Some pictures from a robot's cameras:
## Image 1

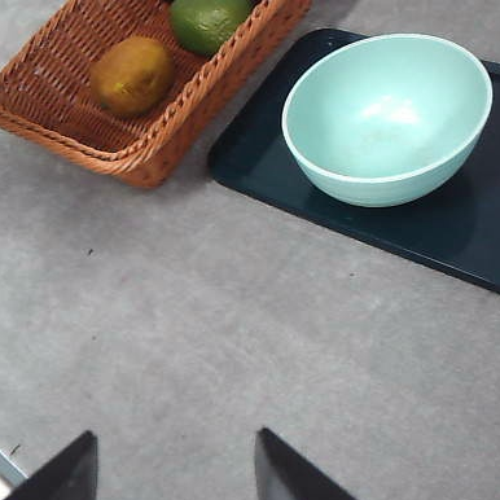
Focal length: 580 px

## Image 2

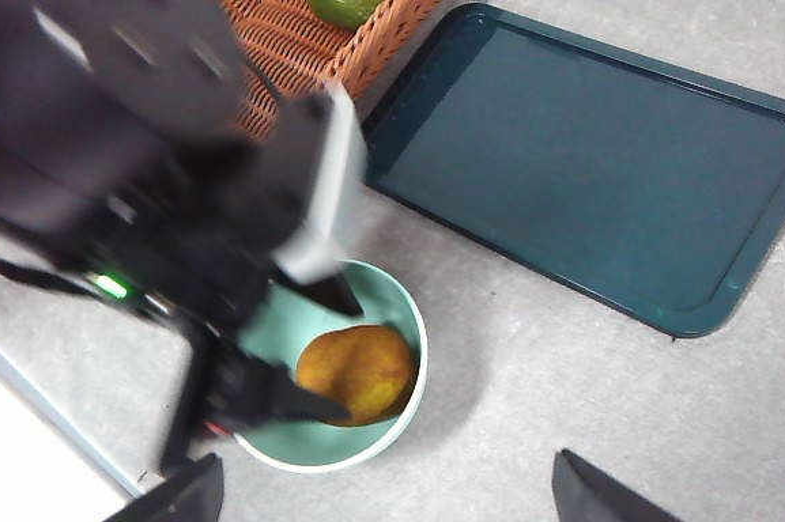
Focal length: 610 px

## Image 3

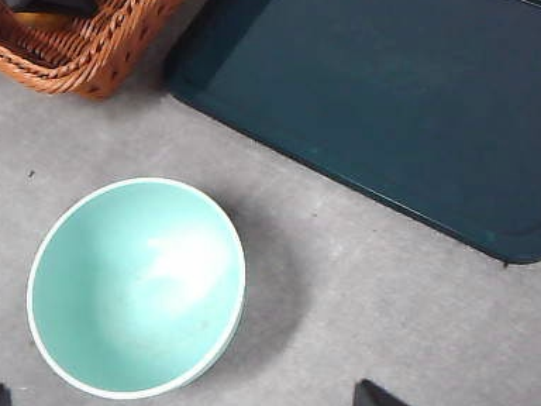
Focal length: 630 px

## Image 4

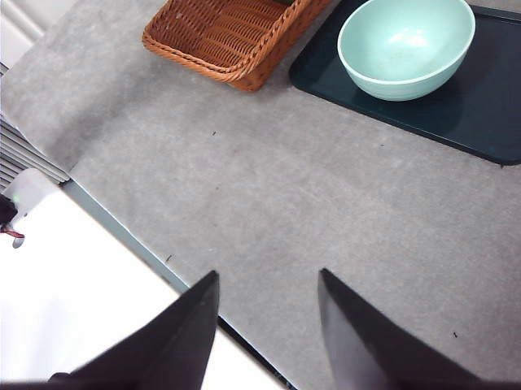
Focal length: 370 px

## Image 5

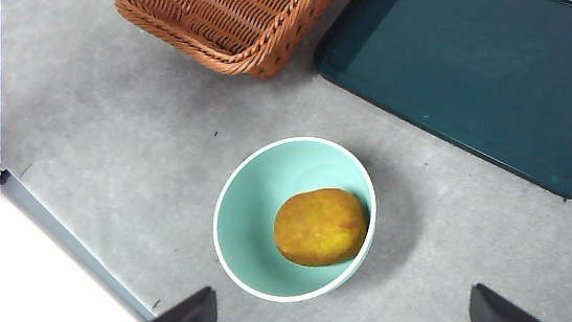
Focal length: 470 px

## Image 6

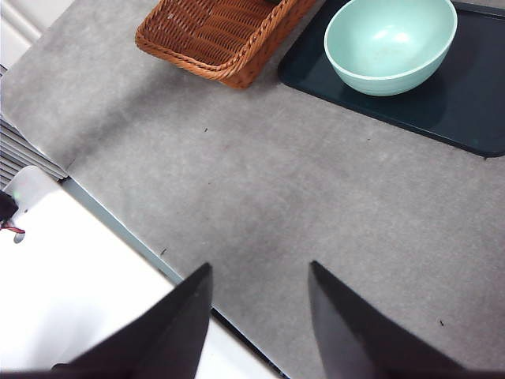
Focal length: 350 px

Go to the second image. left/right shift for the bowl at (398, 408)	Right: 0.5 cm.
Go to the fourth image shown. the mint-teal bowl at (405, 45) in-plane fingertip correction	Right: 14.7 cm, up: 7.8 cm.
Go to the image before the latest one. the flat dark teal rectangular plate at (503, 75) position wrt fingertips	Right: 13.0 cm, up: 1.8 cm, forward: 28.6 cm.
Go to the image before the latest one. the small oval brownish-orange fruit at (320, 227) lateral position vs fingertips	Left: 1.6 cm.
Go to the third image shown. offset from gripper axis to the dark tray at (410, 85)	Right: 13.7 cm, up: 2.6 cm.
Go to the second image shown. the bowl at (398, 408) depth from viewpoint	34.1 cm.
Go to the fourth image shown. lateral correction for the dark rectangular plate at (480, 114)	Right.
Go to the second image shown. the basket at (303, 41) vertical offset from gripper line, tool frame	Up: 10.5 cm.
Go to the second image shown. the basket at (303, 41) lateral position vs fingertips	Left: 6.6 cm.
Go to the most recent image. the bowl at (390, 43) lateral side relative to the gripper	Right.
